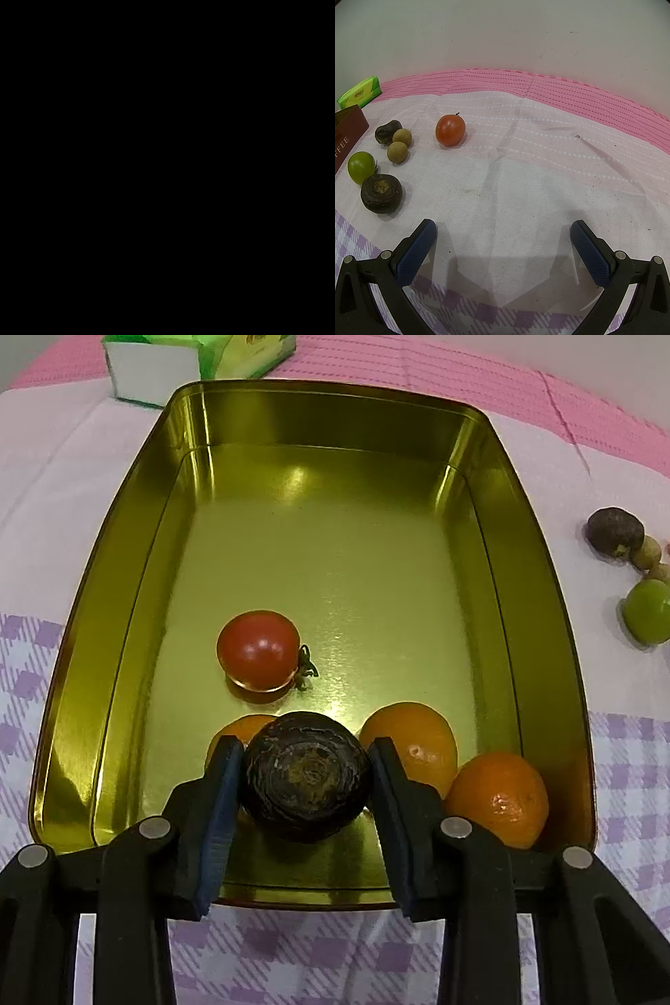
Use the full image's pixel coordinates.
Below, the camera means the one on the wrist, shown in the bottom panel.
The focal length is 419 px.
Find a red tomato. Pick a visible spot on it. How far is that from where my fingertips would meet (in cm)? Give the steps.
Where the fingertips would meet: at (305, 751), depth ≈ 13.1 cm
Red tomato: at (259, 649), depth ≈ 14.9 cm
Forward = object depth − fingertip depth = 14.9 − 13.1 = 1.8 cm
Right of the fingertips ≈ -1.7 cm
Down from the fingertips ≈ -3.2 cm
Straight-line distance = √(forward² + right² + down²) = √(1.8² + (-1.7)² + (-3.2)²) = 4.0 cm
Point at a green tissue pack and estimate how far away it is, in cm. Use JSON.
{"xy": [208, 344], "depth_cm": 20.9}
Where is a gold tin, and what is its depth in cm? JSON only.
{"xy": [105, 601], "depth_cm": 14.8}
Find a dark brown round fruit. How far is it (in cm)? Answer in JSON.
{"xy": [306, 785], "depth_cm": 10.3}
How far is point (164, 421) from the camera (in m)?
0.18
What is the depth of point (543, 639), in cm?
14.8
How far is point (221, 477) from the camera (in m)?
0.22
